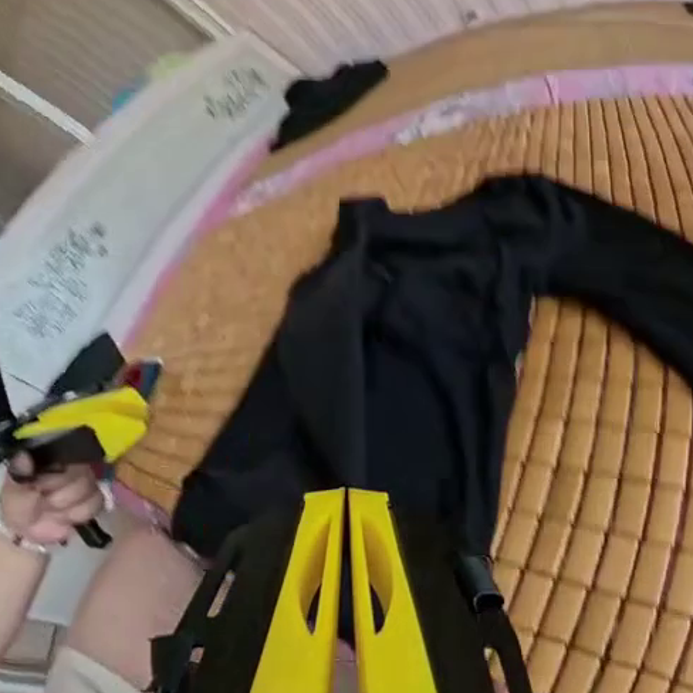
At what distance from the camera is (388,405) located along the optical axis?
14.56 inches

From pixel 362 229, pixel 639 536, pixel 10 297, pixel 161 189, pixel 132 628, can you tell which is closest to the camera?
pixel 639 536

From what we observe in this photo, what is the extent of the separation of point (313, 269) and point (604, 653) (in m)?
0.594

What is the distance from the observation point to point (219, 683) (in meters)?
0.048

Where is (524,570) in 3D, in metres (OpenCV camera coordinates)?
(0.123, 0.140, 0.220)

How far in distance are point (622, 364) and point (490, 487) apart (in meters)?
0.145

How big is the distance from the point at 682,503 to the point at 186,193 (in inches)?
57.99

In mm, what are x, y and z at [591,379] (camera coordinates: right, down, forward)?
(189, 13, 281)

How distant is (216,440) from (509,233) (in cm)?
46.0

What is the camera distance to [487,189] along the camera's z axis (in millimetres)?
491

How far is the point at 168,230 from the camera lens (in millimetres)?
1251

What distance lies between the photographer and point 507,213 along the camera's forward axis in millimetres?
438

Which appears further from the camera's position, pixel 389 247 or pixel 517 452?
pixel 389 247

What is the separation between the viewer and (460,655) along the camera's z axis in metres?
0.054

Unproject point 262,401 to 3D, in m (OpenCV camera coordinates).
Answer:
(-0.117, 0.072, 0.546)

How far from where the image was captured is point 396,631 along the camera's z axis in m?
0.060

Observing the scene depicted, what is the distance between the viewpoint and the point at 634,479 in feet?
0.713

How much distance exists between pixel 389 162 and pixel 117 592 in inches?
33.46

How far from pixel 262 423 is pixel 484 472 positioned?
1.065 ft

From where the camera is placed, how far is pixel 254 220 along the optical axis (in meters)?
1.007

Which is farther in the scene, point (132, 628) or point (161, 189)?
point (161, 189)

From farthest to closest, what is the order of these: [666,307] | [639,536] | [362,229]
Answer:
[362,229]
[666,307]
[639,536]

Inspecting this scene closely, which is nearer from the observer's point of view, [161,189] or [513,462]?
[513,462]
